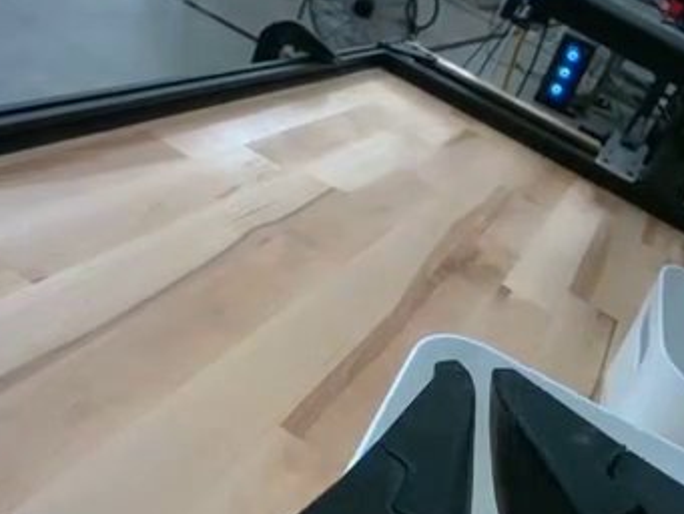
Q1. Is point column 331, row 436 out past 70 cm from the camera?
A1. No

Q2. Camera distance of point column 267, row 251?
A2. ~38.2 cm

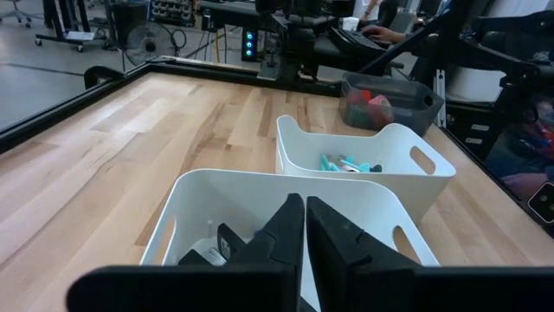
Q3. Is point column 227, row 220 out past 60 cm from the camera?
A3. No

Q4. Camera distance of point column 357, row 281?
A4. ~5.4 cm

